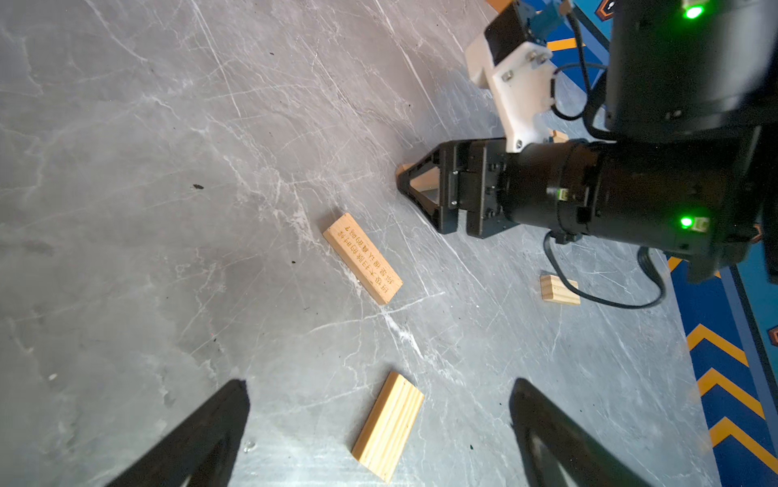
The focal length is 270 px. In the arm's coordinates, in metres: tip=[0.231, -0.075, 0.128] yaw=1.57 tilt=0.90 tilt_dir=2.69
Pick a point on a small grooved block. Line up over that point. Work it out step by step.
Small grooved block: at (382, 440)
Where the gripper would land: (295, 364)
Offset right in the picture ~ 0.061 m
Offset up in the picture ~ -0.049 m
Picture right, in the arm's axes = (cos(yaw), sin(yaw)) = (cos(1.57), sin(1.57)) = (0.001, 1.000)
Picture up, in the arm's axes = (-sin(yaw), cos(yaw)) = (-1.000, 0.001)
Move = offset right * picture right + offset up * picture up = 0.061 * (0.001, 1.000) + (-0.049) * (-1.000, 0.001) = (0.049, 0.061) m
New position = tip + move = (0.231, -0.075) + (0.049, 0.061) = (0.280, -0.014) m
Length of the move = sqrt(0.049**2 + 0.061**2) = 0.078 m
Lined up before the move (within 0.02 m)? 0.078 >= 0.02, so no
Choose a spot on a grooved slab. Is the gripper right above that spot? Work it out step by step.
Grooved slab: at (555, 293)
Where the gripper would land: (295, 364)
Offset right in the picture ~ 0.308 m
Offset up in the picture ~ 0.060 m
Picture right, in the arm's axes = (cos(yaw), sin(yaw)) = (cos(1.57), sin(1.57)) = (0.001, 1.000)
Picture up, in the arm's axes = (-sin(yaw), cos(yaw)) = (-1.000, 0.001)
Move = offset right * picture right + offset up * picture up = 0.308 * (0.001, 1.000) + 0.060 * (-1.000, 0.001) = (-0.060, 0.308) m
New position = tip + move = (0.231, -0.075) + (-0.060, 0.308) = (0.171, 0.233) m
Length of the move = sqrt((-0.060)**2 + 0.308**2) = 0.314 m
Lined up (within 0.02 m)? 0.314 >= 0.02, so no
